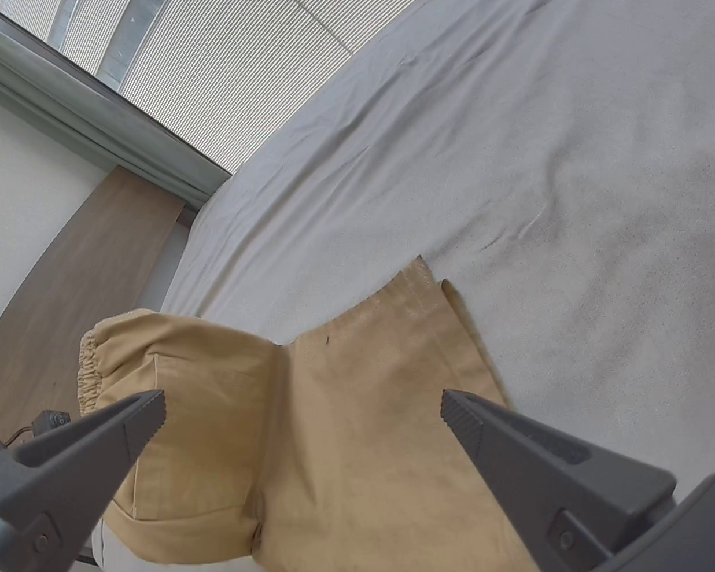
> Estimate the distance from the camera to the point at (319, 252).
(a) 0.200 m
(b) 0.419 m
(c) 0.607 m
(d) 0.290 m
(b) 0.419 m
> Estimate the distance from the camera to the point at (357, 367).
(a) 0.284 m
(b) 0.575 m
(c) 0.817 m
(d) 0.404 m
(a) 0.284 m
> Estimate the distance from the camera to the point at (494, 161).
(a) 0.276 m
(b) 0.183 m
(a) 0.276 m
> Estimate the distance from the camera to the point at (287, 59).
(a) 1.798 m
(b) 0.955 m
(b) 0.955 m
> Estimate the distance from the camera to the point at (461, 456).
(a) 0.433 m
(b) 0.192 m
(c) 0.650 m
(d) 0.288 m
(b) 0.192 m
